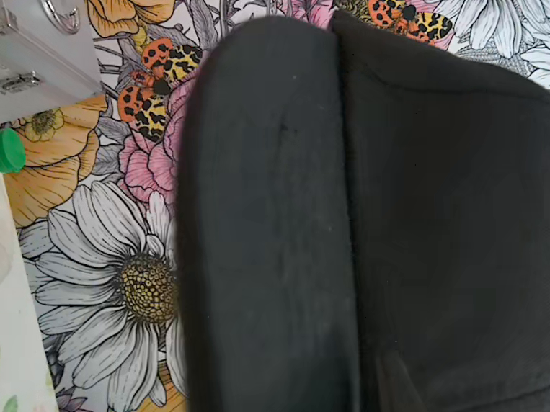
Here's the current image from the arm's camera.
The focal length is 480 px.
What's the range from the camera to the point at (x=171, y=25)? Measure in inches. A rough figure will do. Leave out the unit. 31
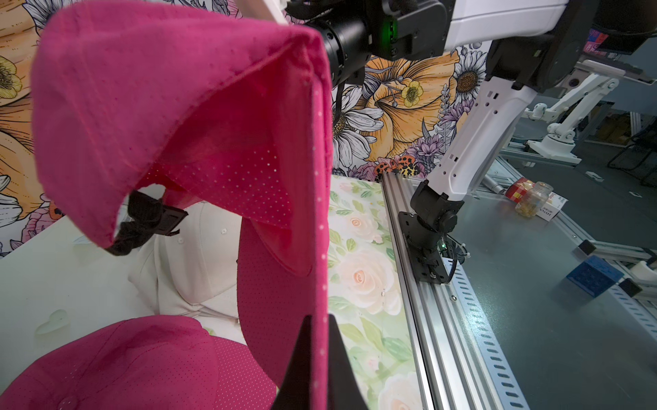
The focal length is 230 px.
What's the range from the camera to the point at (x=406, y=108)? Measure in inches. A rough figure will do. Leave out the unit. 27
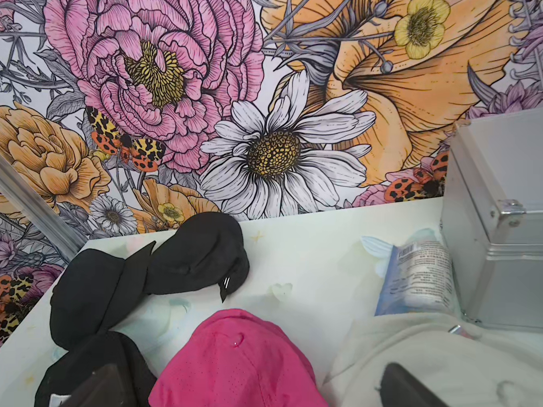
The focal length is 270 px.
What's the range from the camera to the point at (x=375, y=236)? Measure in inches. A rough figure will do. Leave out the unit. 18
